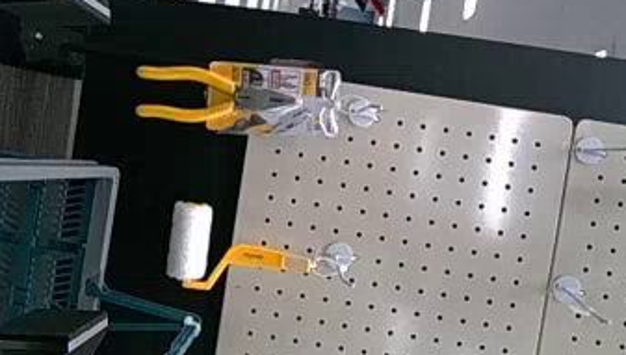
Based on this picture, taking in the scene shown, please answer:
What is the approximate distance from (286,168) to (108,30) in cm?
31.1

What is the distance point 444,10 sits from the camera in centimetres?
243.4

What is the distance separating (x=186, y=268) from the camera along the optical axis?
423mm

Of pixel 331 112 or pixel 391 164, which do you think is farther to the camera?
pixel 391 164

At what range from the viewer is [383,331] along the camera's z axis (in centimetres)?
50.9

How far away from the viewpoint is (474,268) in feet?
1.664

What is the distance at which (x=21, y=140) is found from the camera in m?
0.494

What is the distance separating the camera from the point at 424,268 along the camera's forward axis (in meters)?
0.507

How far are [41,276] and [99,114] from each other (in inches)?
8.64

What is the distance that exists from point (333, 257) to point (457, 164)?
193 millimetres

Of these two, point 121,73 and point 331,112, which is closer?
point 331,112

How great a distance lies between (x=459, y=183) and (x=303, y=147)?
0.199 m

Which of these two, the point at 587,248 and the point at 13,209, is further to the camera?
the point at 587,248

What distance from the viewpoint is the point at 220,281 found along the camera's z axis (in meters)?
0.527

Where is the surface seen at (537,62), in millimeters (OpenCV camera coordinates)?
(288, -148, 518)

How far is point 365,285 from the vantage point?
508 mm

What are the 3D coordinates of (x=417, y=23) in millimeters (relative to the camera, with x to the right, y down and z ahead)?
(633, -943, 2442)

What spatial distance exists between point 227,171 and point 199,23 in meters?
0.204

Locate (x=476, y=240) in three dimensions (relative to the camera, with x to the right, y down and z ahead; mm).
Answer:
(203, 78, 506)

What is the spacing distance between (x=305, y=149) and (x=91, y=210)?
249 mm

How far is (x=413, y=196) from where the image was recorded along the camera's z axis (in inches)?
19.86
